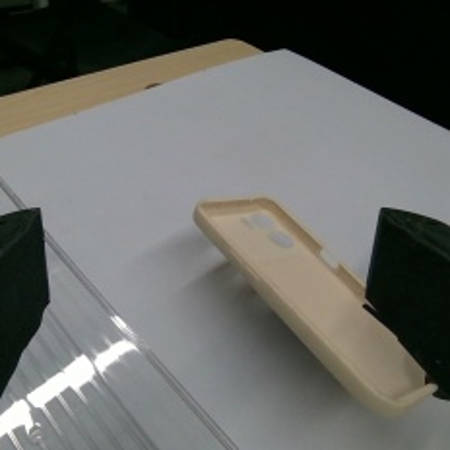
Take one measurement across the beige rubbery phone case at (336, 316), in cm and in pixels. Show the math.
Actual span ≈ 17.2 cm
Opposite edges: (229, 199), (415, 403)
Apparent span = √((415 - 229)² + (403 - 199)²) = 276 px
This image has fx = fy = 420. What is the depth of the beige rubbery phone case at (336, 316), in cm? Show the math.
Distance from the camera = focal length · actual span / apparent span = 420 · 17.2 / 276 = 26.2 cm
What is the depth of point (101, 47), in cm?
105.6
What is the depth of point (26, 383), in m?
0.241
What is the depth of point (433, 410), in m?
0.272
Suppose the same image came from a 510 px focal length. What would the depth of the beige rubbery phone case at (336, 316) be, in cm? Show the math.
Distance from the camera = focal length · actual span / apparent span = 510 · 17.2 / 276 = 31.8 cm
